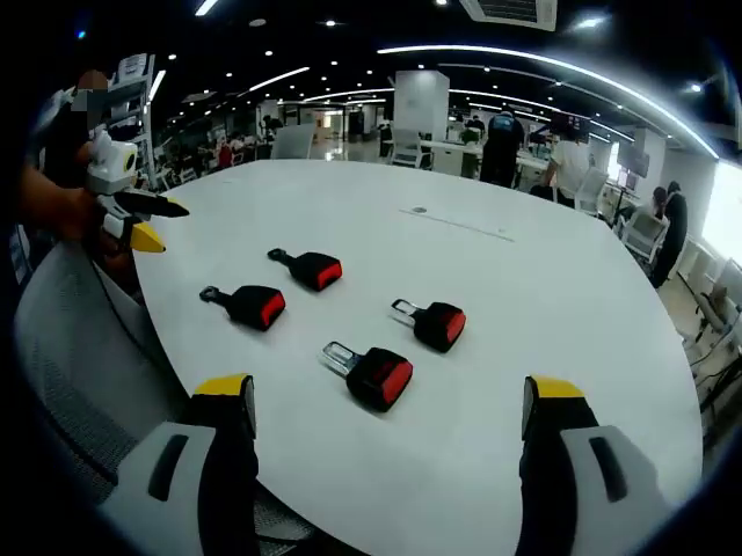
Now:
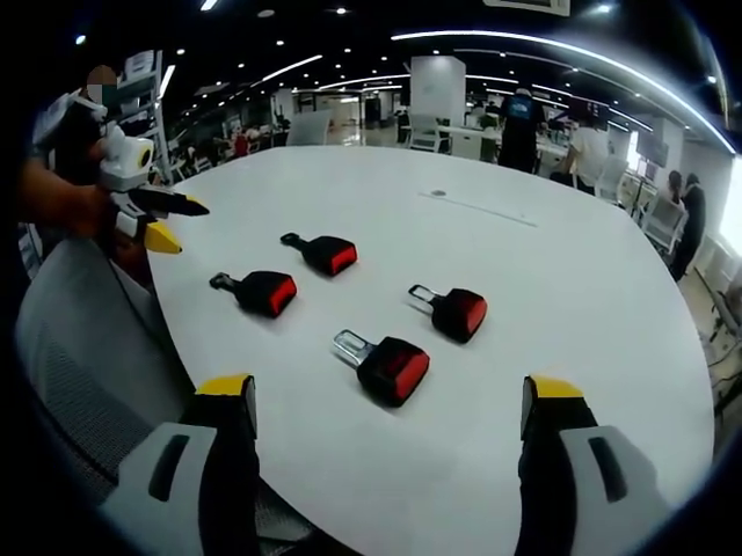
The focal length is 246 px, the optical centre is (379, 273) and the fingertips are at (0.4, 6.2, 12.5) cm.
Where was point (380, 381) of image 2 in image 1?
[368, 388]
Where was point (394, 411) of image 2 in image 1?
[382, 416]
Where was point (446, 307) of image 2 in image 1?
[427, 319]
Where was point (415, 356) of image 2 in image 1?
[399, 364]
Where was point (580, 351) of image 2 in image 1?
[559, 357]
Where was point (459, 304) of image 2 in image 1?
[439, 316]
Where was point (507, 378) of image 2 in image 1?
[487, 383]
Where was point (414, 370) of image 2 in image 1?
[399, 377]
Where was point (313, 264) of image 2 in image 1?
[300, 279]
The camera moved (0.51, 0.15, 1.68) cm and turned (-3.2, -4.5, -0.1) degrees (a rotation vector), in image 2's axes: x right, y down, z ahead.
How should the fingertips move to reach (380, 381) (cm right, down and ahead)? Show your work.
Same point in image 1: (368, 388)
Lens distortion: small
Without the rotation = (368, 388) rotated by (3.2, 4.5, 0.1) degrees = (387, 372)
Disparity in y = 372 - 381 = -9 px, too small to triangulate
Depth by eye ≈ 18.3 cm
Right of the camera ≈ 0.1 cm
Down from the camera ≈ 8.6 cm
Offset = (right, down, depth) - fingertips = (0.1, 8.6, 18.3) - (0.4, 6.2, 12.5) = (-0.3, 2.4, 5.8) cm
Would closing now pinch that exact spot? no
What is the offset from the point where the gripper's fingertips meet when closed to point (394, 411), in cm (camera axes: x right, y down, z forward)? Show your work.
Same point in image 1: (382, 416)
Lens distortion: too large to triangulate
Depth by eye ≈ 18.3 cm
Right of the camera ≈ 1.3 cm
Down from the camera ≈ 11.6 cm
Offset = (right, down, depth) - fingertips = (1.3, 11.6, 18.3) - (0.4, 6.2, 12.5) = (0.9, 5.4, 5.8) cm
Would closing now pinch that exact spot? no
